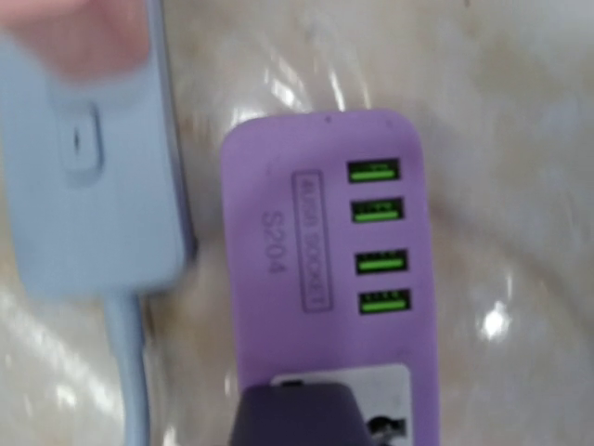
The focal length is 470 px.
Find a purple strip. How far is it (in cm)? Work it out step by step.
Position in the image: (320, 251)
Edge pixels: (306, 171), (317, 310)
Apparent size = √((317 − 306)² + (310 − 171)²) = 139 px
True size ≈ 3.2 cm
Distance = focal length × true size / apparent size = 470 × 3.2 / 139 = 10.8 cm
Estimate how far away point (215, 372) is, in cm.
13.8
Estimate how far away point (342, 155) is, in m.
0.11
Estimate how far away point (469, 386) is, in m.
0.14
